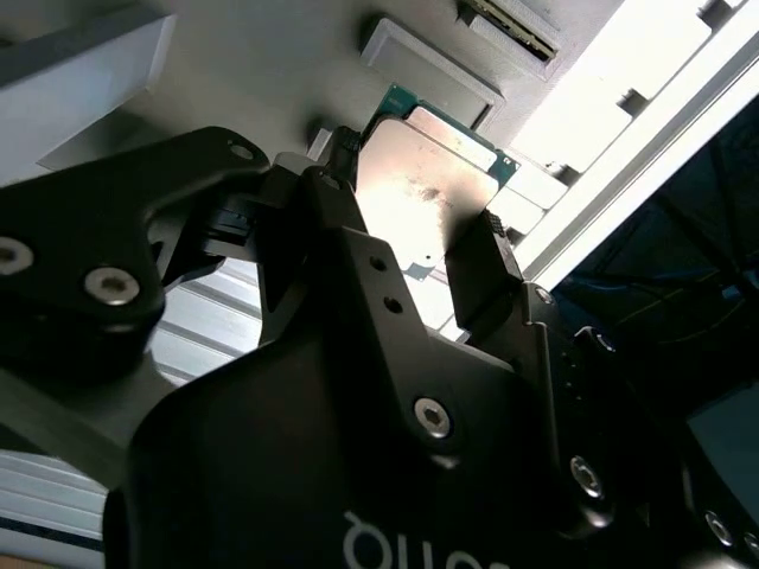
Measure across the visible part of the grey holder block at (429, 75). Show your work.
True size ≈ 5.6 cm
Endpoints: (370, 37), (493, 115)
Size in pixels = √((493 - 370)² + (115 - 37)²) = 146 px
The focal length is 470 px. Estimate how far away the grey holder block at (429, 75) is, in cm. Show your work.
Depth = focal length × true size / size in pixels = 470 × 5.6 / 146 = 18.0 cm
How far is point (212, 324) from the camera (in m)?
0.29
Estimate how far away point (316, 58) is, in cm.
18.5
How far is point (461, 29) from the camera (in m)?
0.18
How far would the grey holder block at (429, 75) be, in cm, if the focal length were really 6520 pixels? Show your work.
Depth = focal length × true size / size in pixels = 6520 × 5.6 / 146 = 250.1 cm
